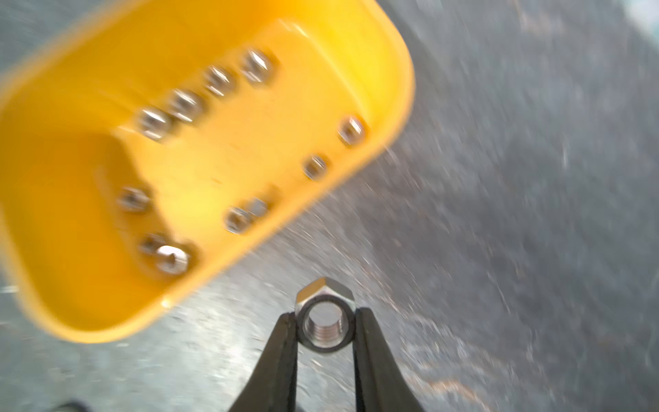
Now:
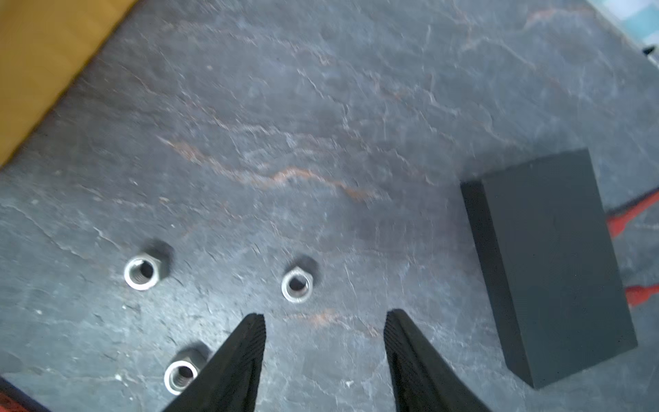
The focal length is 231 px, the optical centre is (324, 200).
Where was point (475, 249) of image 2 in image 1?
out of view
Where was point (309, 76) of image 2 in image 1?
[502, 287]
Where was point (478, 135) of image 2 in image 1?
out of view
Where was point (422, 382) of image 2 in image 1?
on the gripper
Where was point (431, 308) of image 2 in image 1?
out of view
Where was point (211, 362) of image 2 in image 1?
on the gripper
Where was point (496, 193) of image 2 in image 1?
out of view
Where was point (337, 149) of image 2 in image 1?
[516, 383]
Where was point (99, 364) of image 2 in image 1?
out of view
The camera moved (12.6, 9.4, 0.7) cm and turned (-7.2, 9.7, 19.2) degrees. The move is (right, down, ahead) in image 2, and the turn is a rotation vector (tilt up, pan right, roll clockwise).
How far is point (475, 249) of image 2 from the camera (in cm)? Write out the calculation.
In image 1: out of view, so can't triangulate
Estimated depth ≈ 20.4 cm
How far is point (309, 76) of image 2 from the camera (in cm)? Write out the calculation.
In image 1: (502, 287)
Lens distortion: small, but non-square pixels can throw off triangulation
Estimated depth ≈ 19.5 cm
